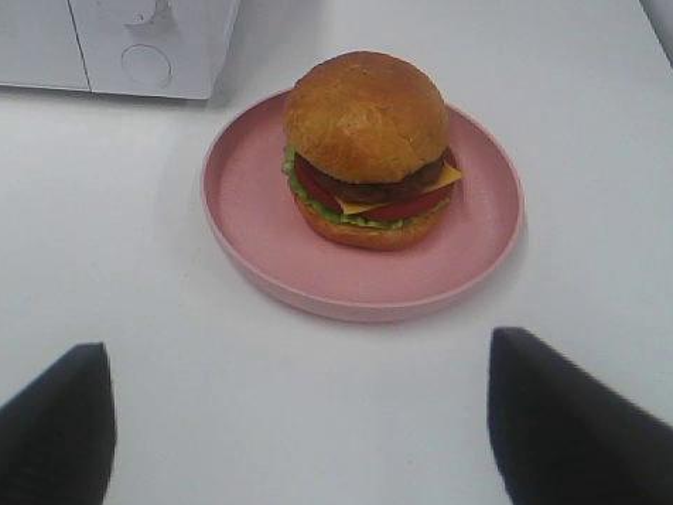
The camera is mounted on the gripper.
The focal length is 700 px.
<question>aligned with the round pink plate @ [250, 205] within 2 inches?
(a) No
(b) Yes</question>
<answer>(a)</answer>
